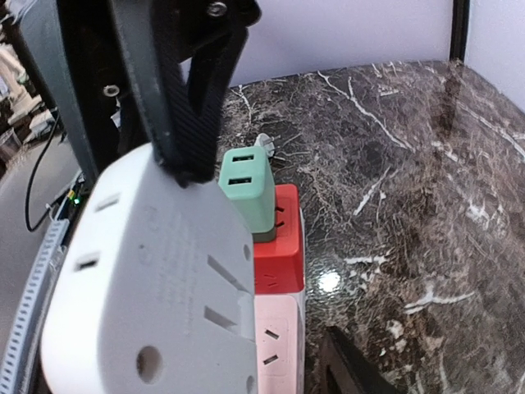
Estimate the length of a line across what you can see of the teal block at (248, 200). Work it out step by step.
Real span ≈ 5.0 cm
Edges: (241, 147), (253, 233)
Span in pixels = √((253 - 241)² + (233 - 147)²) = 87 px
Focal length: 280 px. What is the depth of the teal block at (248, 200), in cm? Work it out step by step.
Depth = focal length · real span / span in pixels = 280 · 5.0 / 87 = 16.1 cm
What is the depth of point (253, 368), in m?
0.06
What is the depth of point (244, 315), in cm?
6.7
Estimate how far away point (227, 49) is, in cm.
8.5
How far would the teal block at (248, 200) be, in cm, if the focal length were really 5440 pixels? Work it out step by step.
Depth = focal length · real span / span in pixels = 5440 · 5.0 / 87 = 312.6 cm
